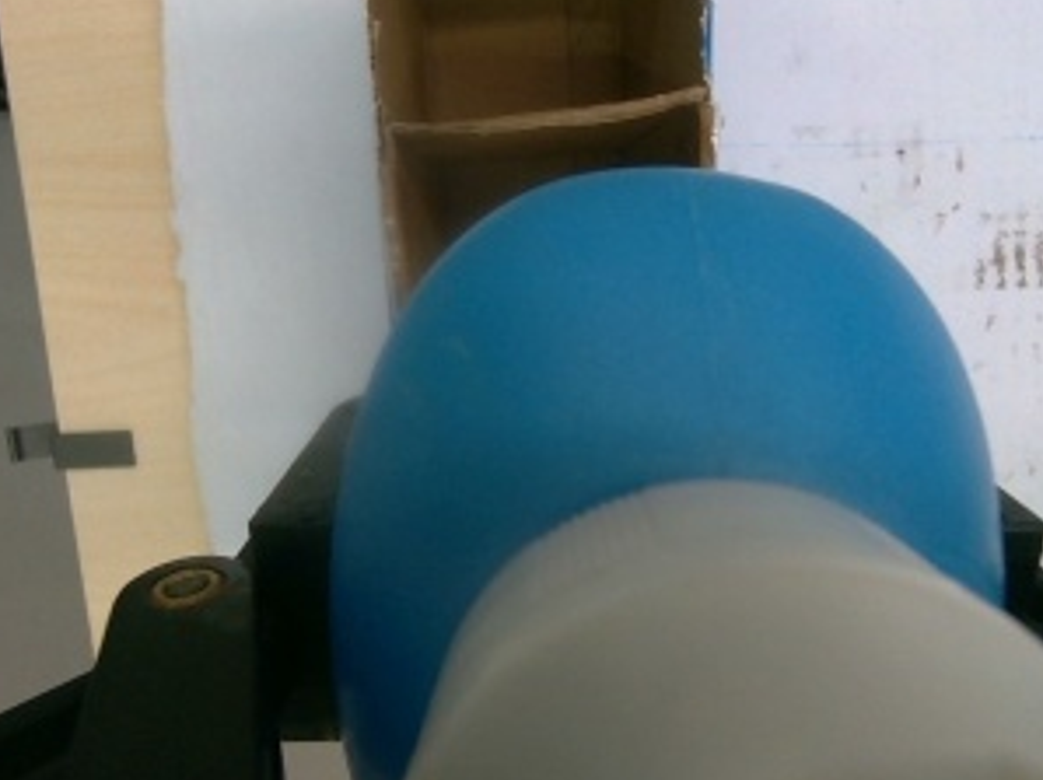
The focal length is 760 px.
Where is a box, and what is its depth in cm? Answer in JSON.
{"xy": [537, 68], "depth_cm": 37.6}
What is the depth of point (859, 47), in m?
0.387
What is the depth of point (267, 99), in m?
0.386
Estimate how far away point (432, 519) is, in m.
0.081
